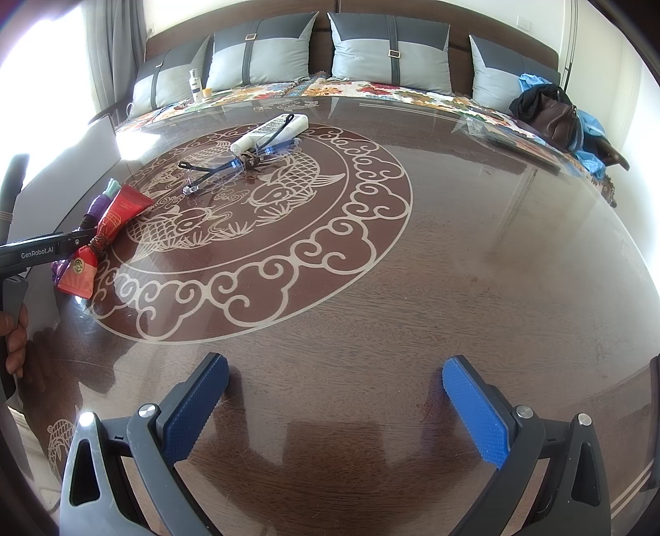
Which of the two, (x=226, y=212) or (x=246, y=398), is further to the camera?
(x=226, y=212)

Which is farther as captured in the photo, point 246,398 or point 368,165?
point 368,165

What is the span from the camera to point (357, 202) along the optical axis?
0.19 m

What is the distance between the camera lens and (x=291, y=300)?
137 mm

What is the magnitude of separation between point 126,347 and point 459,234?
0.790ft

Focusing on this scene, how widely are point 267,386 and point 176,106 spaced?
1.39 meters

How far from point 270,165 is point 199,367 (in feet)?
0.66

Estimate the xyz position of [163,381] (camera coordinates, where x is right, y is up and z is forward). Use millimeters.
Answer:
(-91, -53, 106)

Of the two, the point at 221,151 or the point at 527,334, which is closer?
the point at 527,334

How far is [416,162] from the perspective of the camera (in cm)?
23.4

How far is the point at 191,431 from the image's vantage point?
0.07 m

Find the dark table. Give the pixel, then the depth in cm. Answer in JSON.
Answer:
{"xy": [453, 247], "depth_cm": 16.2}

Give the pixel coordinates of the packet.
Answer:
(111, 222)

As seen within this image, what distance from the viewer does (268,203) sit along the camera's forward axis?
0.19 m

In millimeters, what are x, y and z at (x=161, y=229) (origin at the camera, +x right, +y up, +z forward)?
(-146, 45, 176)

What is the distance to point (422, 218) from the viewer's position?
0.18 meters

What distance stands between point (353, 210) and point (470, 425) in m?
0.16

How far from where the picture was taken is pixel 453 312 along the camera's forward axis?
0.432 ft

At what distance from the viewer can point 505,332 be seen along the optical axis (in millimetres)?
123
